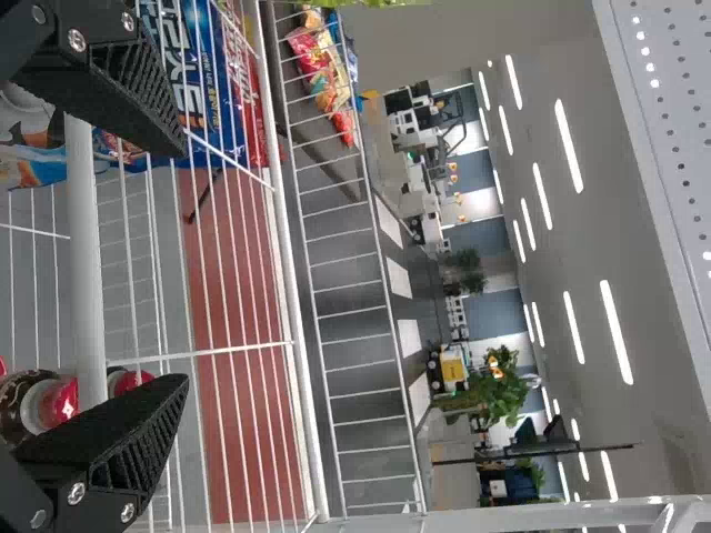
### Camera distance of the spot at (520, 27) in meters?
It's roughly 2.122 m from the lens.

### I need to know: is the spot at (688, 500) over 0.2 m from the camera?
Yep.

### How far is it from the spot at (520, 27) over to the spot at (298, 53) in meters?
Looks like 1.455 m.

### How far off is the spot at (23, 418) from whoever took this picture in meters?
Estimated at 0.336 m.

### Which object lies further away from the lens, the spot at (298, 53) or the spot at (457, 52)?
It would be the spot at (457, 52).

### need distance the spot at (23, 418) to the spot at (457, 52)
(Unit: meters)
roughly 2.373 m

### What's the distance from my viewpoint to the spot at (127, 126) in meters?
Looks like 0.135 m.

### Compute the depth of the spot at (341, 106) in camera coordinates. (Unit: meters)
Depth: 1.488 m.

